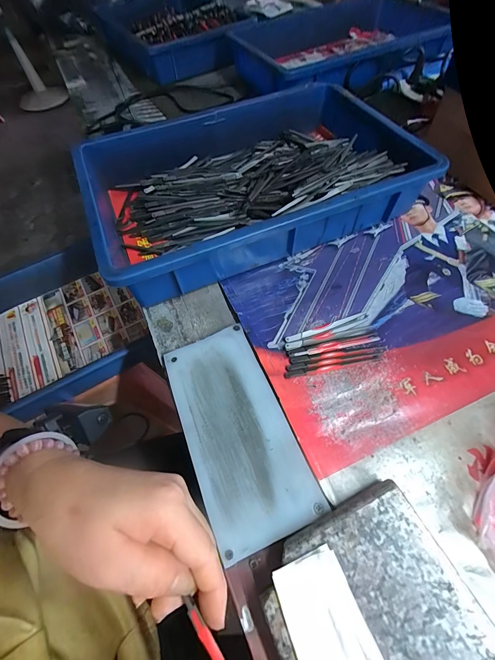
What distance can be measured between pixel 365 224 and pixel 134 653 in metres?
0.532

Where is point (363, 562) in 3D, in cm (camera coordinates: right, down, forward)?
(8.2, 16.5, 20.8)

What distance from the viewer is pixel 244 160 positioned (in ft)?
1.559

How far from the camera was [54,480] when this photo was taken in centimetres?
18.0

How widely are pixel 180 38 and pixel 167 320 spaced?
2.300ft

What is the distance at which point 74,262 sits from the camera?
603mm

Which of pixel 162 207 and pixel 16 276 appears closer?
pixel 162 207

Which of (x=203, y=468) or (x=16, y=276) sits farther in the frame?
(x=16, y=276)

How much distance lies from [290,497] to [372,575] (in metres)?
0.072

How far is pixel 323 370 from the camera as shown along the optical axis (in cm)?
30.5

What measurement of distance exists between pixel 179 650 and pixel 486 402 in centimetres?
47.1

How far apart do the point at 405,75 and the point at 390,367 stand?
62.2cm

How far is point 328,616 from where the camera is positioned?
193 millimetres

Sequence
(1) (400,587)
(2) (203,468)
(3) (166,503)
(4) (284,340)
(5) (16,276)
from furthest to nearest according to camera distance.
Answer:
(5) (16,276)
(4) (284,340)
(2) (203,468)
(1) (400,587)
(3) (166,503)

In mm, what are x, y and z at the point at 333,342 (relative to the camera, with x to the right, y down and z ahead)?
(94, 14, 321)

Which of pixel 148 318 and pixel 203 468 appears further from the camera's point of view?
pixel 148 318

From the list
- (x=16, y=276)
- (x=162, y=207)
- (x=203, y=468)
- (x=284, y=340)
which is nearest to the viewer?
(x=203, y=468)

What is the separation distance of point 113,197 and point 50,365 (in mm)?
325

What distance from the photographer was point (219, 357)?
0.314 metres

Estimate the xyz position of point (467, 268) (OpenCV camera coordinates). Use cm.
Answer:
(27.8, -7.8, 37.0)

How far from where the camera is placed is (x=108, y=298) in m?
0.611

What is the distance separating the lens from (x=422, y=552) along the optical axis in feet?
0.690

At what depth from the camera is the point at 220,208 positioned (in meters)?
0.404
